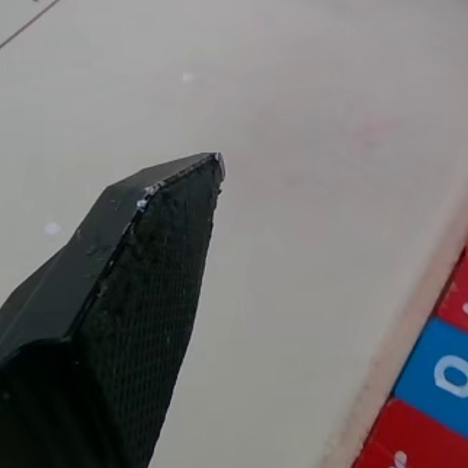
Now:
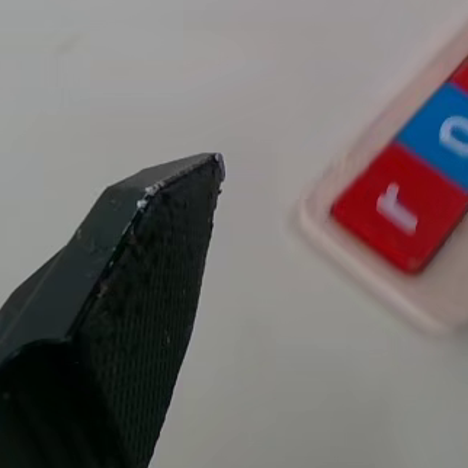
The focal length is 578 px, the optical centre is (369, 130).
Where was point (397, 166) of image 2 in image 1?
[399, 428]
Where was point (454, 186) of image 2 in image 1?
[458, 436]
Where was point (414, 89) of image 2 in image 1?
[403, 328]
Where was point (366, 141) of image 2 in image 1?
[366, 399]
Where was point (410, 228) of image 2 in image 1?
out of view
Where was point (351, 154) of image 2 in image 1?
[353, 418]
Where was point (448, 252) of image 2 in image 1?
out of view
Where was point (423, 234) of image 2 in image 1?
out of view
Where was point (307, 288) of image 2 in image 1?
out of view
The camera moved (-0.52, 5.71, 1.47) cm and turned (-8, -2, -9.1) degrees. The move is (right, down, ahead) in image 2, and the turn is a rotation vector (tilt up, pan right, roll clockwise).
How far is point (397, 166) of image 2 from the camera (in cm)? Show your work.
Match in image 1: (399, 428)
Lens distortion: small
Corrected for the turn = (399, 428) rotated by (8, 2, 9.1) degrees = (378, 335)
Shift in y = 335 - 166 = 169 px
Pixels from centre = 335 - 130 = 205 px
Depth = (focal length * move down - pixels from centre * move ahead) / shift = (578 * 5.71 - 205 * 1.47) / 169 = (3300.38 - 301.35) / 169 = 2999.03 / 169 = 17.7 cm
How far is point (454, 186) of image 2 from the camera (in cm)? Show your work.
Match in image 1: (458, 436)
Lens distortion: too large to triangulate
Depth: about 17.2 cm
